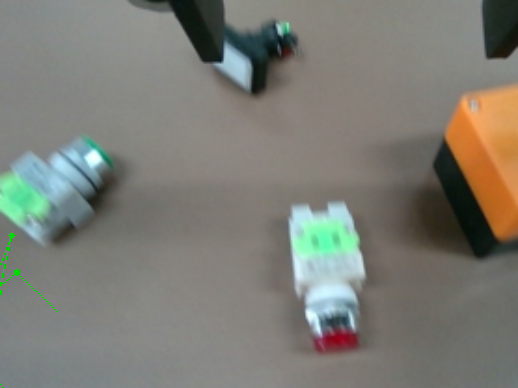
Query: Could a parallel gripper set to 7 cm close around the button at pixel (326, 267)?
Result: yes
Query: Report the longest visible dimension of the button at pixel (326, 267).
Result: It comes to about 7.9 cm.
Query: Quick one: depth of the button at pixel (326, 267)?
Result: 23.4 cm from the camera.
